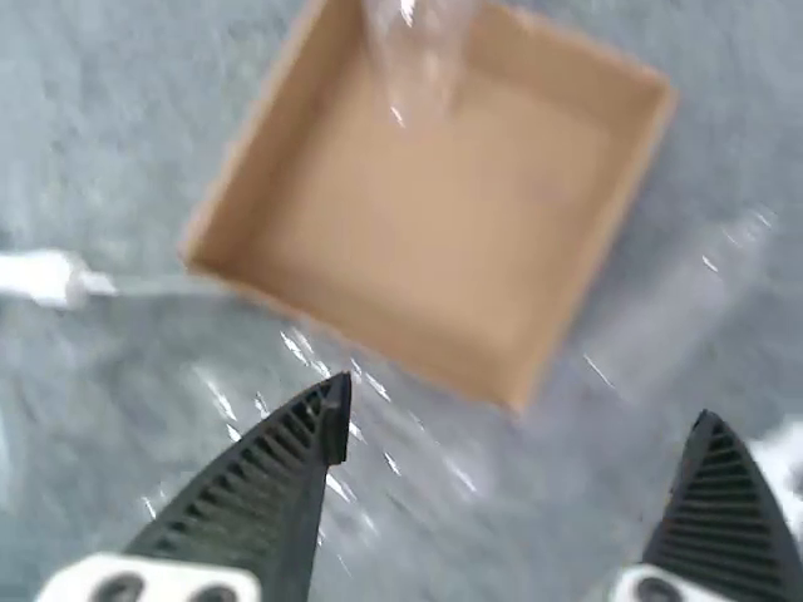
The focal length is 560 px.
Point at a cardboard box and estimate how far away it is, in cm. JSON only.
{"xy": [447, 243], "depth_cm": 34.4}
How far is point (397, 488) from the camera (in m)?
0.310
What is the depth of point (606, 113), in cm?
33.5
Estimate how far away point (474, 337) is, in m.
0.333
